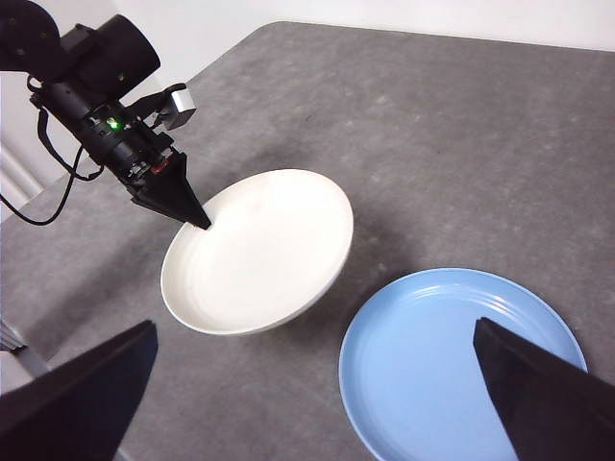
Question: How far left or right of the fingertips is the blue plate located at (415, 396)? No need to be exact. Tell me briefly.
Answer: I'd say 87 mm right.

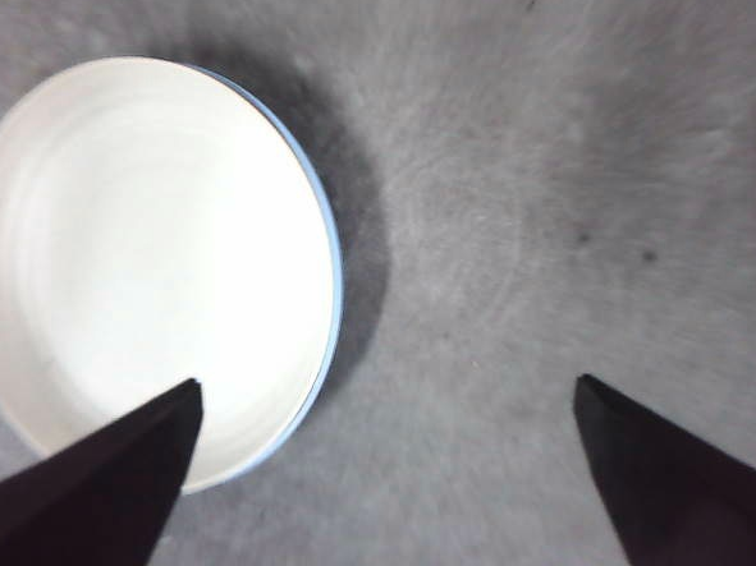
Question: How far left or right of the fingertips is the white plate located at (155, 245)? No need to be exact. Tell me briefly.
Answer: I'd say 120 mm left.

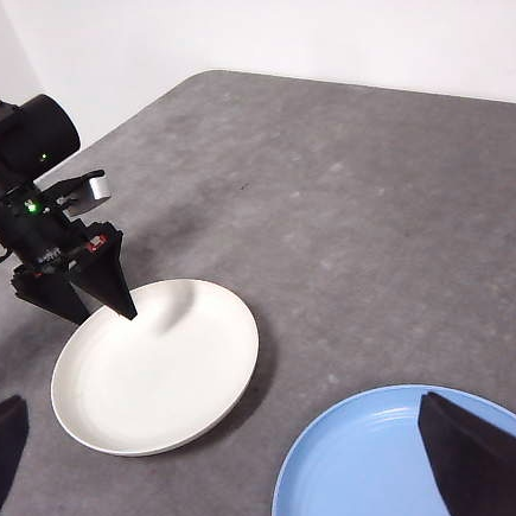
Question: How far left or right of the fingertips is the white plate located at (144, 384)? No need to be exact. Tell me briefly.
Answer: I'd say 74 mm left.

